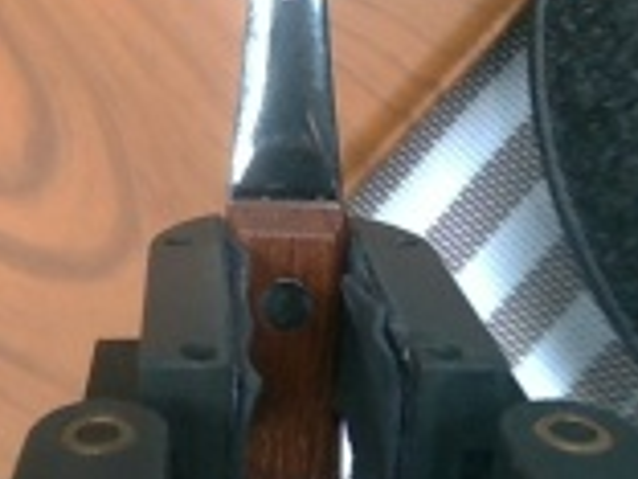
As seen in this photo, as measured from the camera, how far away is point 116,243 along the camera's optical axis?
0.657 feet

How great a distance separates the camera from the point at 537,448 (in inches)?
2.83

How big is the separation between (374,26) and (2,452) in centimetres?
12.9

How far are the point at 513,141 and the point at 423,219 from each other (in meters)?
0.026

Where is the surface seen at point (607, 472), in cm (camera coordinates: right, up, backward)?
(2.1, -1.7, -6.9)

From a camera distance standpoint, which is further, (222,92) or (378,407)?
(222,92)

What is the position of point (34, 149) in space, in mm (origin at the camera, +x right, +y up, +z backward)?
(-67, 21, -201)

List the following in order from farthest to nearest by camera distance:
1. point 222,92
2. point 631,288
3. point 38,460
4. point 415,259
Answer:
point 222,92 > point 631,288 > point 415,259 > point 38,460

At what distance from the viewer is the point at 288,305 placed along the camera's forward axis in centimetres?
9.7

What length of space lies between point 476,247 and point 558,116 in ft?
0.119

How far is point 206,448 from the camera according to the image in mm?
76

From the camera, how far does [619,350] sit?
0.203 meters

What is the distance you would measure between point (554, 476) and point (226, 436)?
0.086 feet

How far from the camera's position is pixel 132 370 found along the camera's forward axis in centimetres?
8.6

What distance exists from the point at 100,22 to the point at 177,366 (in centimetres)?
14.8

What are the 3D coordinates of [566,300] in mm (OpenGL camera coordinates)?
(53, -13, -203)

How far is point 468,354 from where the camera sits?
0.262ft

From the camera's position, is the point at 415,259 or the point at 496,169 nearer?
the point at 415,259

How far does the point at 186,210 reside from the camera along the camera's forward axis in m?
0.201

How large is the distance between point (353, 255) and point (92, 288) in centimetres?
11.5

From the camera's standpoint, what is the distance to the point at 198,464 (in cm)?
7.6

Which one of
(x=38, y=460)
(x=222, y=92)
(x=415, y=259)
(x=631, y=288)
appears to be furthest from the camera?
(x=222, y=92)
